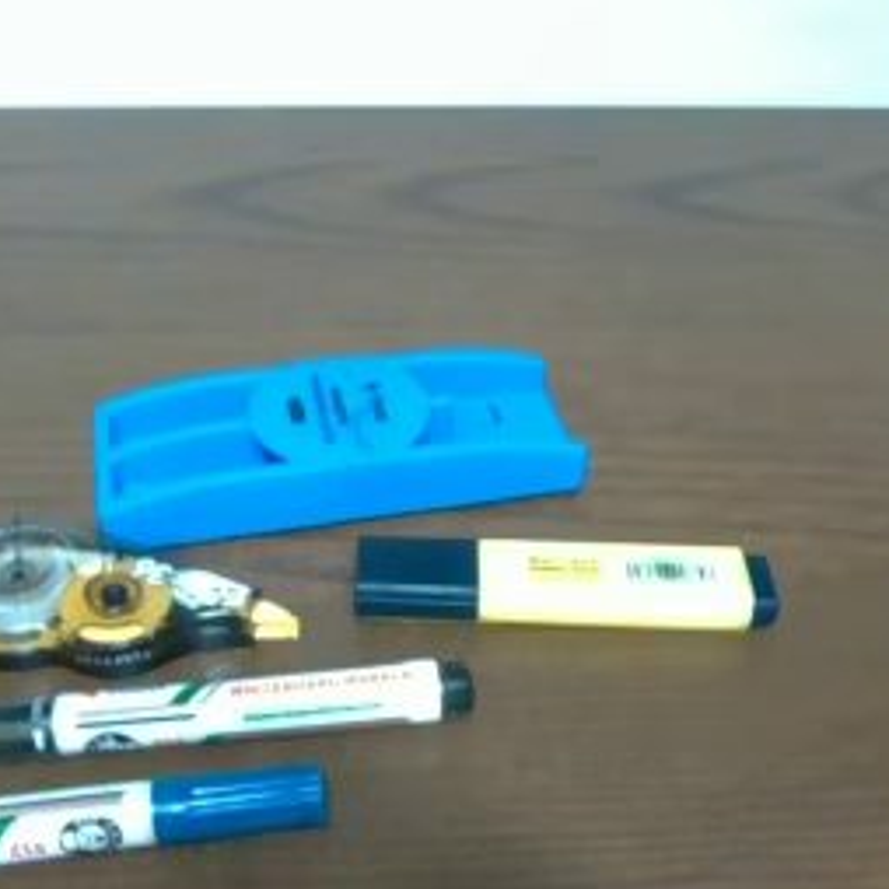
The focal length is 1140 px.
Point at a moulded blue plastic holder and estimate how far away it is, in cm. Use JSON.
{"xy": [313, 442], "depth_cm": 32.9}
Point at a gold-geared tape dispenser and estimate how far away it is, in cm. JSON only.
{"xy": [40, 600], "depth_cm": 30.1}
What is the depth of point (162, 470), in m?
0.324
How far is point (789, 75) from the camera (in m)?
0.586
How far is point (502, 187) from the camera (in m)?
0.511
